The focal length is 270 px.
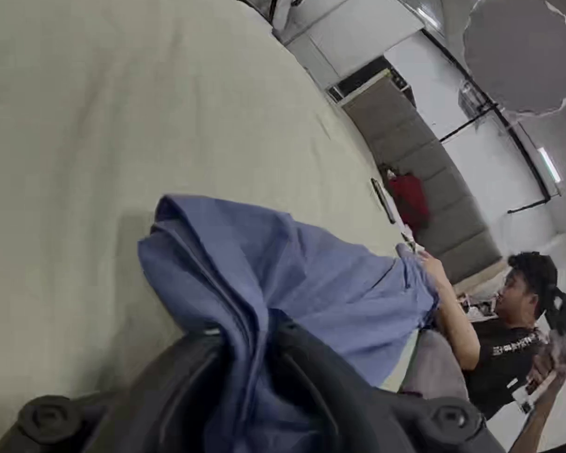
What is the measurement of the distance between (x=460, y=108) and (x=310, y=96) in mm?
7410

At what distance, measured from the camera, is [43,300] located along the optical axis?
56 millimetres

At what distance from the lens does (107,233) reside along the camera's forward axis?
0.279ft

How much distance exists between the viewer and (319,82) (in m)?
2.80

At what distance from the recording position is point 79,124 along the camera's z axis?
86mm

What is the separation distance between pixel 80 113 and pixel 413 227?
3.832ft

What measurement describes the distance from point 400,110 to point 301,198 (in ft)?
4.19

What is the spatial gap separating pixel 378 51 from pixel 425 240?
7.972ft

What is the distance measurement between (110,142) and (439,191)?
127.5 centimetres

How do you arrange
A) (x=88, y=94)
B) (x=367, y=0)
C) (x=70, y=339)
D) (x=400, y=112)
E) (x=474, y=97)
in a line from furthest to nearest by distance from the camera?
(x=474, y=97), (x=367, y=0), (x=400, y=112), (x=88, y=94), (x=70, y=339)

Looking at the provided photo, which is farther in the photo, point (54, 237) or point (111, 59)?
point (111, 59)

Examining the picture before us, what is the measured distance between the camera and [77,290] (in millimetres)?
68

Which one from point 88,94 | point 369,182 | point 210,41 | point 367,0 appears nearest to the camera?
point 88,94

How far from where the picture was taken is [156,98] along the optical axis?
13.8 cm

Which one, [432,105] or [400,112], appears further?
[432,105]

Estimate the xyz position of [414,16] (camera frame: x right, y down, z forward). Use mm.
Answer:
(1605, -2297, 2146)

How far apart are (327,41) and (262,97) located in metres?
3.25

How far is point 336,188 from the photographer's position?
39.3 centimetres

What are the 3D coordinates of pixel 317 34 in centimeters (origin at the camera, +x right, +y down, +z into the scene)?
(50.8, -240.6, 276.7)

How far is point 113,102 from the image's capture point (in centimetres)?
10.7

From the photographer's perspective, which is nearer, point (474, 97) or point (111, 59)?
point (111, 59)

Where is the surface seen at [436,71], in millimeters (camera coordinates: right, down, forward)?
(4437, -4097, 5775)

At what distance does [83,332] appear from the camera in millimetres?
64
